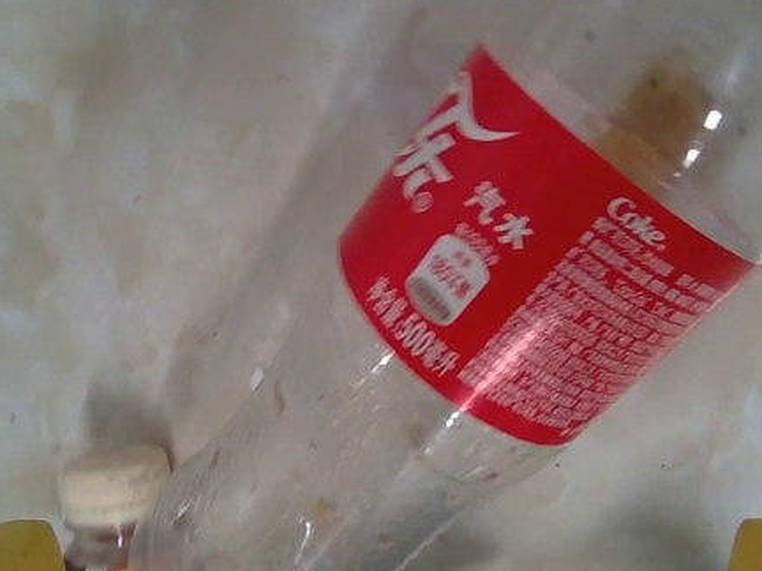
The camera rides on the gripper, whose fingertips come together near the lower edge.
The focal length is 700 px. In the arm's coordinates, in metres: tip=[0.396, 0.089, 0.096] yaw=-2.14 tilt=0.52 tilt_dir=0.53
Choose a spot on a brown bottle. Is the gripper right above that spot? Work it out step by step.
Brown bottle: pixel (106, 489)
Going straight down, the gripper lands at: (476, 461)
Offset right in the picture ≈ -0.125 m
Offset up in the picture ≈ -0.048 m
Picture right, in the arm's axes = (cos(yaw), sin(yaw)) = (cos(-2.14), sin(-2.14)) = (-0.539, -0.842)
Picture up, in the arm's axes = (-sin(yaw), cos(yaw)) = (0.842, -0.539)
Move = offset right × picture right + offset up × picture up = -0.125 × (-0.539, -0.842) + (-0.048) × (0.842, -0.539) = (0.027, 0.131) m
Goal = tip + move = (0.396, 0.089) + (0.027, 0.131) = (0.423, 0.220) m
Length of the move = √(0.027² + 0.131²) = 0.134 m
Lined up (within 0.02 m)? 0.134 ≥ 0.02, so no
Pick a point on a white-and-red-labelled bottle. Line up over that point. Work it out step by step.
White-and-red-labelled bottle: pixel (510, 333)
Going straight down, the gripper lands at: (476, 461)
Offset right in the picture ≈ 0.006 m
Offset up in the picture ≈ 0.025 m
Picture right, in the arm's axes = (cos(yaw), sin(yaw)) = (cos(-2.14), sin(-2.14)) = (-0.539, -0.842)
Picture up, in the arm's axes = (-sin(yaw), cos(yaw)) = (0.842, -0.539)
Move = offset right × picture right + offset up × picture up = 0.006 × (-0.539, -0.842) + 0.025 × (0.842, -0.539) = (0.018, -0.019) m
Goal = tip + move = (0.396, 0.089) + (0.018, -0.019) = (0.414, 0.070) m
Length of the move = √(0.018² + (-0.019)²) = 0.026 m
Lined up already (within 0.02 m)? 0.026 ≥ 0.02, so no
